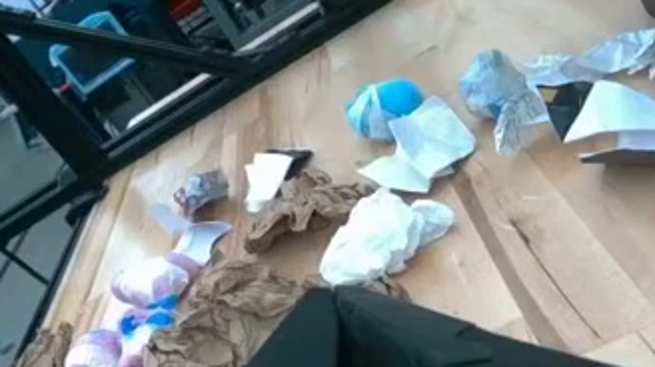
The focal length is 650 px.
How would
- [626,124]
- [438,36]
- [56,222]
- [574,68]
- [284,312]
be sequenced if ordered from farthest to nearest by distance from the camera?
1. [56,222]
2. [438,36]
3. [574,68]
4. [284,312]
5. [626,124]

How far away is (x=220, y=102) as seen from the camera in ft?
2.481

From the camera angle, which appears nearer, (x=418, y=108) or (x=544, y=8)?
(x=418, y=108)

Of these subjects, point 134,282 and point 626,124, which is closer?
point 626,124

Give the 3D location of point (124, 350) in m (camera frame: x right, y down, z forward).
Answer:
(-0.122, 0.100, 0.375)

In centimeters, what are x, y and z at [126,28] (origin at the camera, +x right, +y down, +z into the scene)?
(-83.4, -63.9, 263.2)

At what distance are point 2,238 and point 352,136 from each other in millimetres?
564

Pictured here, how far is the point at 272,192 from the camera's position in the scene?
1.547ft

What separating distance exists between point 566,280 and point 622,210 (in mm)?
45

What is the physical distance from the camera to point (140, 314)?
0.395m

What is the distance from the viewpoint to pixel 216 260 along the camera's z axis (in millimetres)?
468

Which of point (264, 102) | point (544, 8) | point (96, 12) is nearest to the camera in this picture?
point (544, 8)

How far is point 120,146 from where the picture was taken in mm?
784

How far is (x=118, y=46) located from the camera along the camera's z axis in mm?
710

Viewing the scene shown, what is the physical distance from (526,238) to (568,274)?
3.5cm

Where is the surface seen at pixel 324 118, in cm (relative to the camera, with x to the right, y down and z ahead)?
(-0.4, -5.6, 56.9)

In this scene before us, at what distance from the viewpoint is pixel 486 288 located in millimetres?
310

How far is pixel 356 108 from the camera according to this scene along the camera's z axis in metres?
0.465

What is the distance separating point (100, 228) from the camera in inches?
26.09

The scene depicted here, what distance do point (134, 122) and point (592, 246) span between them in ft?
2.184

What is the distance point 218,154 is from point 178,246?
0.493 feet

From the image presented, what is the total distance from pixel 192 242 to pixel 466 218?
23.7 cm
